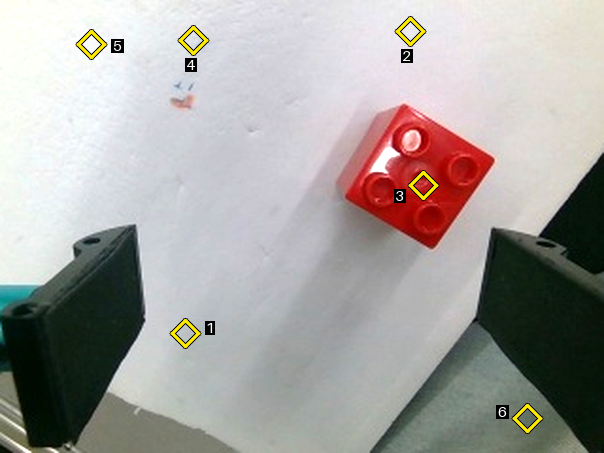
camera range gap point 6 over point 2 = 3 cm.
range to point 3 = 12 cm.
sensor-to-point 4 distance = 15 cm.
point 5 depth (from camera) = 15 cm.
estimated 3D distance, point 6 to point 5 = 23 cm.
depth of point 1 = 18 cm.
